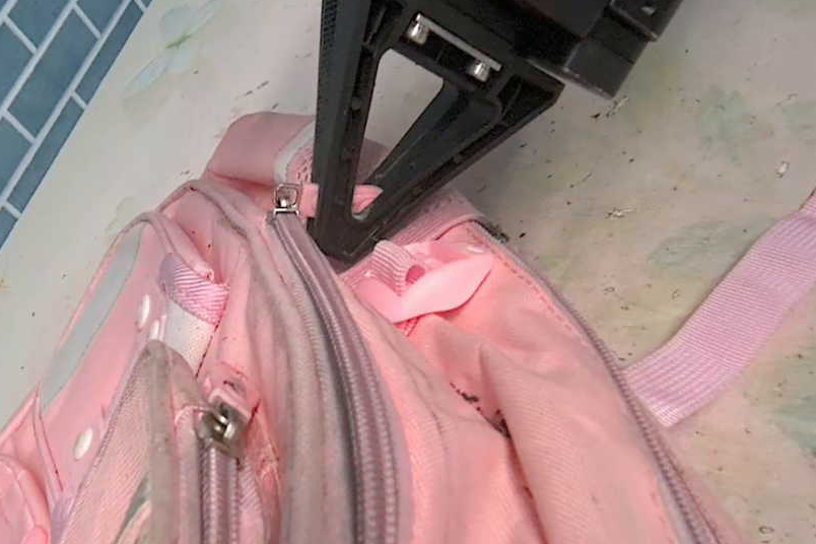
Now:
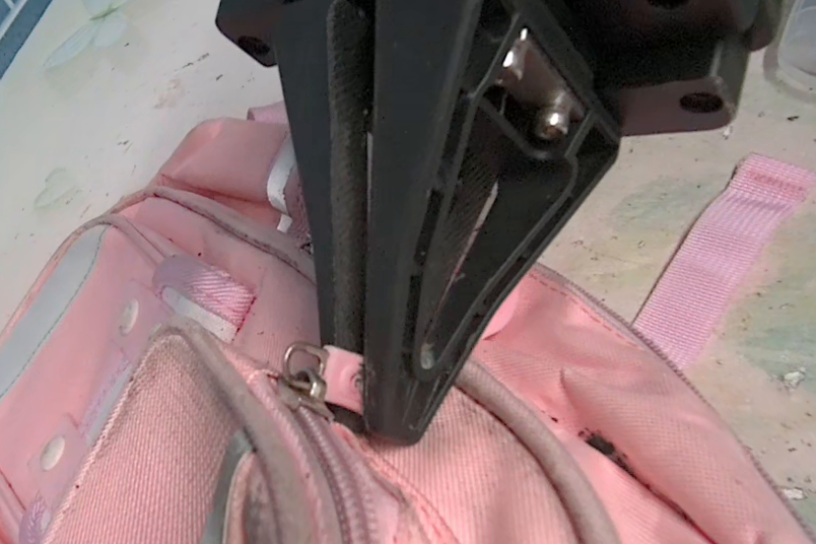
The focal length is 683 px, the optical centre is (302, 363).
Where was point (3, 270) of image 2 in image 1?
[75, 296]
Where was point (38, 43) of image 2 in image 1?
[120, 70]
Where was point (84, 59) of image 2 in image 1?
[157, 87]
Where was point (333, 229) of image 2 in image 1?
moved
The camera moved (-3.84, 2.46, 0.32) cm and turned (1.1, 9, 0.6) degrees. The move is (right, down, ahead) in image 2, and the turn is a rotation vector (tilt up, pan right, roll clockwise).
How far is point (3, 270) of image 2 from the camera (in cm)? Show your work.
In image 1: (75, 296)
Lens distortion: small
With the camera's turn undone = (75, 296) rotated by (-1.1, -9, -0.6) degrees = (-52, 308)
Disparity in x = -52 - 3 = -55 px
Pixels from centre = -52 - 302 = -354 px
Depth = (focal length × move right - pixels from centre × move ahead) / disparity = (683 × (-3.84) - (-354) × 0.32) / (-55) = (-2622.72 - (-113.28)) / (-55) = -2509.44 / (-55) = 45.6 cm
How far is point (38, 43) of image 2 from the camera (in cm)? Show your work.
In image 1: (120, 70)
Lens distortion: small, but non-square pixels can throw off triangulation
Estimated depth ≈ 60.2 cm
